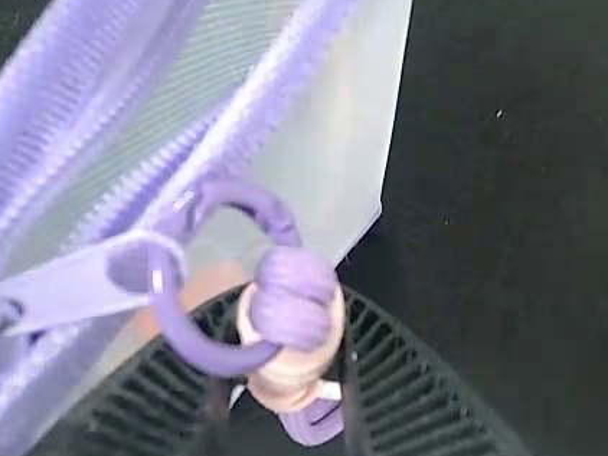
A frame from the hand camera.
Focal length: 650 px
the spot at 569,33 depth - 338 millimetres
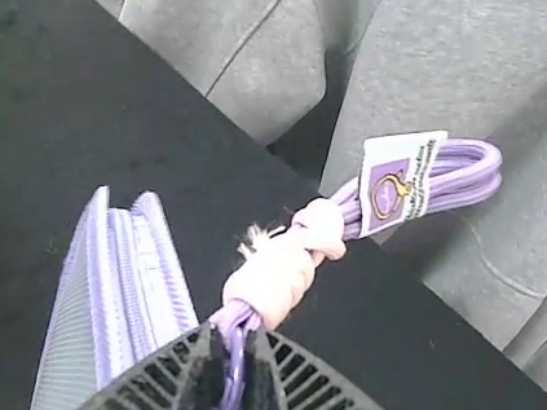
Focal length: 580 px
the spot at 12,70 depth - 464 millimetres
